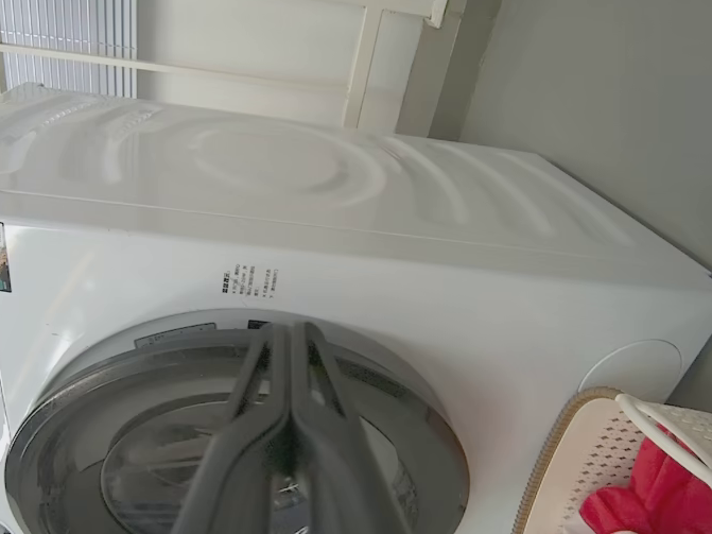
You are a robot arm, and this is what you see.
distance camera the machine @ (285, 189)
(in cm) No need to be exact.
Depth: 52 cm.

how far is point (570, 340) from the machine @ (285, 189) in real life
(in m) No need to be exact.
Just about 0.30 m.

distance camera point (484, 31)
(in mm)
It's 1049 mm away.

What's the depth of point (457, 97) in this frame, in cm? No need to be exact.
Estimated at 110 cm.

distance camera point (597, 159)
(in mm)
About 734 mm from the camera.

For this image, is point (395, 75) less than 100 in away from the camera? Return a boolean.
true

